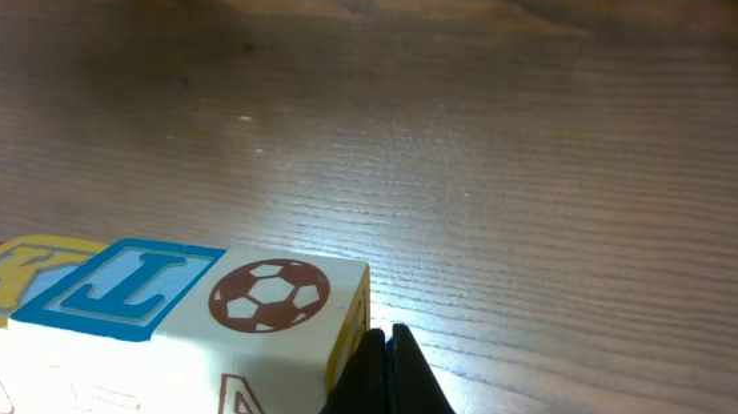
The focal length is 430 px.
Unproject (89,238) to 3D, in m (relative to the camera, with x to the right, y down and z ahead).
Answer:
(-0.157, 0.018, 0.244)

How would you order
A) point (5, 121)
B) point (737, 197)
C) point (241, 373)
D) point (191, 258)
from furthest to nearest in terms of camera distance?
point (5, 121), point (737, 197), point (191, 258), point (241, 373)

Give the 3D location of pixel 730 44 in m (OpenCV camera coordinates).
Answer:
(0.155, -0.070, 0.180)

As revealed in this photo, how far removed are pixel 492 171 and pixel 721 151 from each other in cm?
9.9

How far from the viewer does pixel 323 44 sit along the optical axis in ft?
0.684

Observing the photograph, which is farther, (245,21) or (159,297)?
(245,21)

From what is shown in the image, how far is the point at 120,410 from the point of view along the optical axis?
86 millimetres

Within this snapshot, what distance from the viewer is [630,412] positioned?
0.684ft

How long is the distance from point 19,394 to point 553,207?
198mm

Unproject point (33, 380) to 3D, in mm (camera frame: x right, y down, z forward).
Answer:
(-67, 35, 87)

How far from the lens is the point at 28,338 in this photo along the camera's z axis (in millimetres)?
83

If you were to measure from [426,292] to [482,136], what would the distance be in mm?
81

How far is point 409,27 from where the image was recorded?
0.659ft

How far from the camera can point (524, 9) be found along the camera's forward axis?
0.192m

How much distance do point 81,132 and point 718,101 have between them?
31.3 cm

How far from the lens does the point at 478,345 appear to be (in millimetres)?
216

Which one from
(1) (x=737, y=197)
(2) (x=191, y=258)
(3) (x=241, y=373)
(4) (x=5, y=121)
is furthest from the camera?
(4) (x=5, y=121)

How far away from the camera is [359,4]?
0.666 feet

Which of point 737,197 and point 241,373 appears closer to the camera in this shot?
point 241,373

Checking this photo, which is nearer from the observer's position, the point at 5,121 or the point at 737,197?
the point at 737,197

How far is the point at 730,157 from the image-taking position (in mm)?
186

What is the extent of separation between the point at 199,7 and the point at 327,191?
0.112m

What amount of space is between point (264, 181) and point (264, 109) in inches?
1.42
